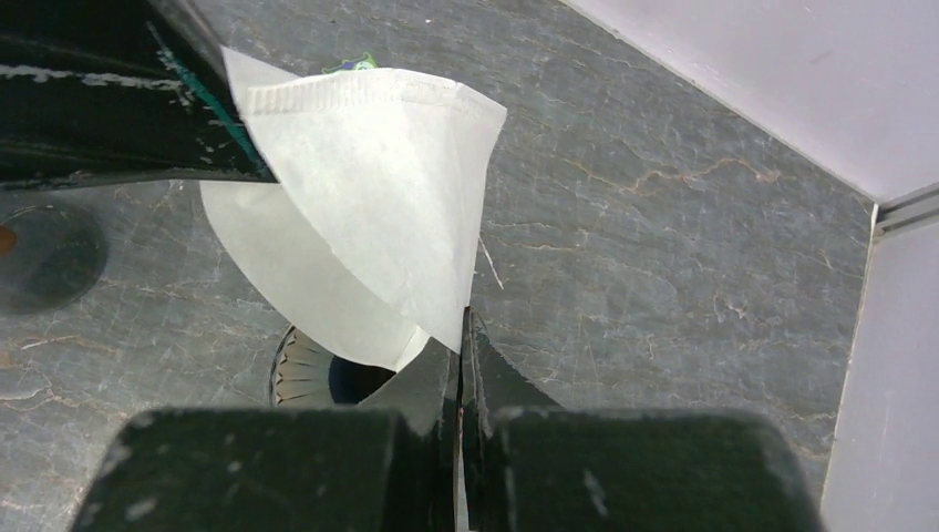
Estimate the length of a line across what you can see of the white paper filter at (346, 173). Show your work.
Actual size ≈ 8.1 cm
Endpoints: (313, 338), (367, 70)
Size in the image = √((367 - 313)² + (338 - 70)²) = 273 px
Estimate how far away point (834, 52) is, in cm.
47.1
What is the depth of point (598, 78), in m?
0.512
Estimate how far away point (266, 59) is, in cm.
43.1
